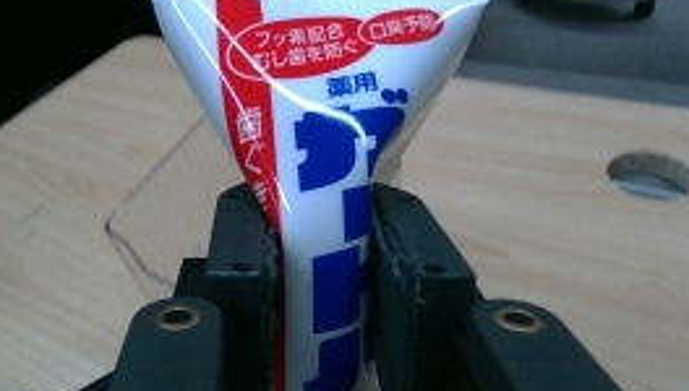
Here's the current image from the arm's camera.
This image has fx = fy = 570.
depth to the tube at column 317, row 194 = 9.0 centimetres
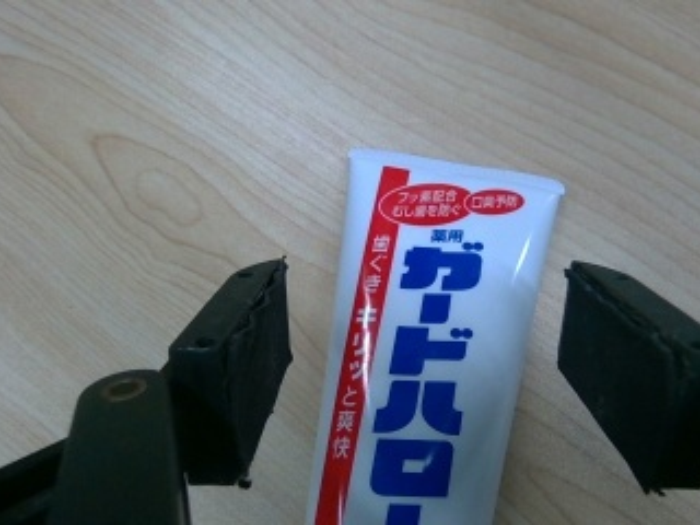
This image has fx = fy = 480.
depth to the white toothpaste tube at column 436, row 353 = 11.4 centimetres
